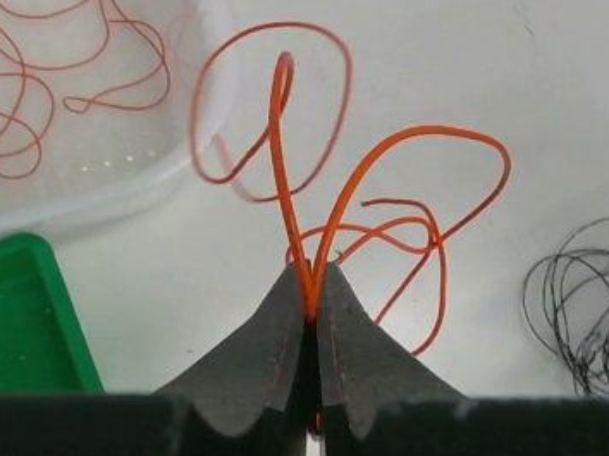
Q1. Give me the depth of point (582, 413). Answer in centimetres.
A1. I'd estimate 3.4 cm.

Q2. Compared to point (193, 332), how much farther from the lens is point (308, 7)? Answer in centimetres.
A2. Something like 9.2 cm.

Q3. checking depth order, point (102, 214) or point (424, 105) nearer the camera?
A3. Point (102, 214) is closer.

